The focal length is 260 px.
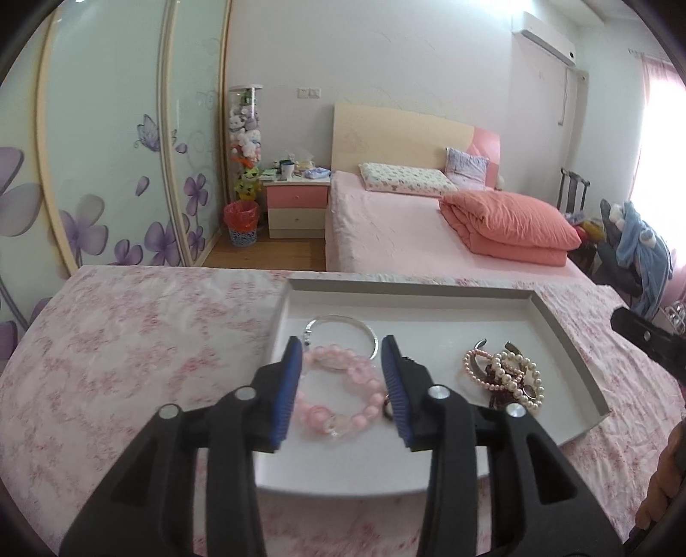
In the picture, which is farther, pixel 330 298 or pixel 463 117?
pixel 463 117

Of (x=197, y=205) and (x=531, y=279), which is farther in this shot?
(x=197, y=205)

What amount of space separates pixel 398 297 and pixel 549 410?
0.215 m

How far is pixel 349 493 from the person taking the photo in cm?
11.3

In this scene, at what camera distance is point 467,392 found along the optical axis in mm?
206

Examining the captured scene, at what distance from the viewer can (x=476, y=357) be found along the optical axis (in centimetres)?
24.1

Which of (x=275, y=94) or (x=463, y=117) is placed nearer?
(x=275, y=94)

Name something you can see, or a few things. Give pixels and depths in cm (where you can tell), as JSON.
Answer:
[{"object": "nightstand", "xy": [296, 206], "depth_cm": 181.3}, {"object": "pink bead bracelet", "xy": [343, 399]}, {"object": "silver bangle", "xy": [343, 328]}, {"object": "white tray", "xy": [428, 318], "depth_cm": 28.3}, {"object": "pink bed", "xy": [395, 232], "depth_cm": 118.0}]

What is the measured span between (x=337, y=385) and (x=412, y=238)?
3.350ft

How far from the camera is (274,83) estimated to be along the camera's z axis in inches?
61.30

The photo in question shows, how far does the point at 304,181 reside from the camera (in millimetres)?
1723

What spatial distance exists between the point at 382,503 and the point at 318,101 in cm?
218.1

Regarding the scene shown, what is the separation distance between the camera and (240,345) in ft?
0.779

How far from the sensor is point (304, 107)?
170.0cm

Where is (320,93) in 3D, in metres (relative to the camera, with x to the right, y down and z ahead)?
(-0.165, -1.420, 1.645)

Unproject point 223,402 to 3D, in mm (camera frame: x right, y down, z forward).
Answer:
(-37, 38, 69)

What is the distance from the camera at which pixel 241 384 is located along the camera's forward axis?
7.98 inches

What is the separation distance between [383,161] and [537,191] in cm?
180.2
